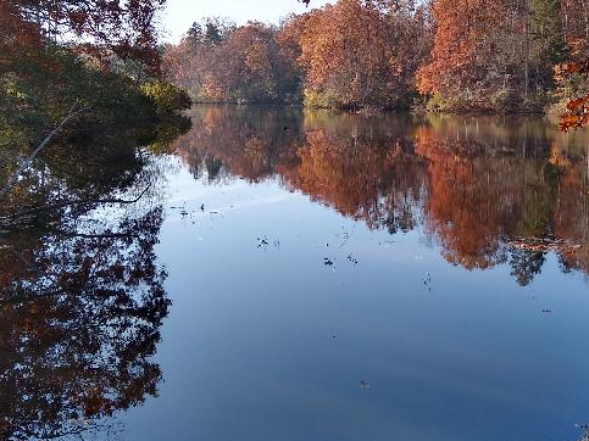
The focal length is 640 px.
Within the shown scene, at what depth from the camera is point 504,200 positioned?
1658 cm

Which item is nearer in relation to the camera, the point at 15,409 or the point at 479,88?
the point at 15,409

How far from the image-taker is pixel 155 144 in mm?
31357

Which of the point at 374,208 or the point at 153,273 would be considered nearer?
the point at 153,273

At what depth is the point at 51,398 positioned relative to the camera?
6.56 m

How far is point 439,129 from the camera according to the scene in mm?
37725

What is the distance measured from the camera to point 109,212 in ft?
51.6

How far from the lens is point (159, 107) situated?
42.4 m

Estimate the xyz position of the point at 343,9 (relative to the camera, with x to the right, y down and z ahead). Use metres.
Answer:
(4.56, -19.87, 58.42)

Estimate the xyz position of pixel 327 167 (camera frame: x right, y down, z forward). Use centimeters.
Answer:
(126, -202, 2403)

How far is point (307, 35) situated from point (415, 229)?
56088 mm

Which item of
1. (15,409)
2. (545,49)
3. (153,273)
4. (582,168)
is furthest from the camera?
(545,49)

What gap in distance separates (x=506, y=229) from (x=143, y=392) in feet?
29.8

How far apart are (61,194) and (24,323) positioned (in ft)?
31.5

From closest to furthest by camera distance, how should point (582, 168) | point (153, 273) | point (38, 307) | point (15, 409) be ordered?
point (15, 409) → point (38, 307) → point (153, 273) → point (582, 168)

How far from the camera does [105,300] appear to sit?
9.56 meters

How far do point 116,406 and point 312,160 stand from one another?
2022 cm

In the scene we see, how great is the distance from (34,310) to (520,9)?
50128mm

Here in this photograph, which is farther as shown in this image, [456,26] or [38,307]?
[456,26]

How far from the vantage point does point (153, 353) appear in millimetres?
7852

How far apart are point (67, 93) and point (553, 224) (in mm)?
17836

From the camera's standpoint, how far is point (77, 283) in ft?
33.7

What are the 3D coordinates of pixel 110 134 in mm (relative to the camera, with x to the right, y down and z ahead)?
(-9012, -4324, 32602)
